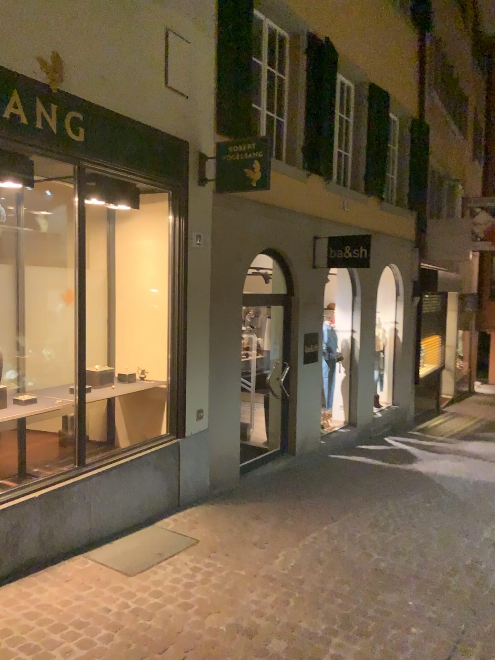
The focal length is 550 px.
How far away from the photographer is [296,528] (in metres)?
4.62

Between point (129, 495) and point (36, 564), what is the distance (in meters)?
0.98

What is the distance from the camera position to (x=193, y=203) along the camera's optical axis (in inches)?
195

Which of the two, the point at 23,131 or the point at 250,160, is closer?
the point at 23,131

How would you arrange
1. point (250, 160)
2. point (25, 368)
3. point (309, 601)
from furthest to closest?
point (250, 160) → point (25, 368) → point (309, 601)

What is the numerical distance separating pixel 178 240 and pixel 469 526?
3703 millimetres

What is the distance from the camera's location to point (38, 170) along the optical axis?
374cm

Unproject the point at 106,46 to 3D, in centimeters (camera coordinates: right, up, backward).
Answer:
(-102, 200, -397)

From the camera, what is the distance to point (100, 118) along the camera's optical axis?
3.98m

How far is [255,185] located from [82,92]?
167 centimetres

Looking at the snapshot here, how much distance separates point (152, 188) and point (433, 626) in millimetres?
3776

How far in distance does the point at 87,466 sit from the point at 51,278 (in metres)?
1.60

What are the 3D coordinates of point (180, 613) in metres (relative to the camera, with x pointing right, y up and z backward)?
(-0.38, -1.68, -3.16)

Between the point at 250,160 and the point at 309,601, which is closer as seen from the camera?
the point at 309,601

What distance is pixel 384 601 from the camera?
3.50m

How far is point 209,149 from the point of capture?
4.99m

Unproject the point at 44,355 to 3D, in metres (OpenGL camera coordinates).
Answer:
(-1.69, -0.27, -4.56)

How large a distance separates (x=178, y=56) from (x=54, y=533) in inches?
155

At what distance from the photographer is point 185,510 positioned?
4957mm

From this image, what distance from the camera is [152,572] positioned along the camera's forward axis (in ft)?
12.0

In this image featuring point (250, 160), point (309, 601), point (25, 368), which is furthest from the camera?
point (250, 160)

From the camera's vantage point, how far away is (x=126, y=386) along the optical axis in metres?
4.73
